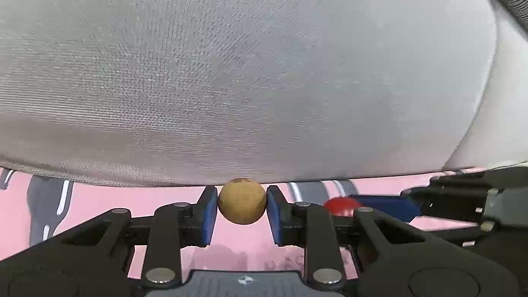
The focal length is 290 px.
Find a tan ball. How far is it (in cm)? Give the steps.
Pixel: (242, 201)
Endpoints: (242, 178), (242, 224)
Span in pixels = 224 - 178 = 46 px
Actual span ≈ 2.3 cm
Distance from the camera = focal length × actual span / span in pixels = 290 × 2.3 / 46 = 14.5 cm
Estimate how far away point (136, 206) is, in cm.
21.4
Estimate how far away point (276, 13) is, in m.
0.174
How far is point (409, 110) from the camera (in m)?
0.248
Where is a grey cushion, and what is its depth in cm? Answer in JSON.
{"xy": [205, 23], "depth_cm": 16.6}
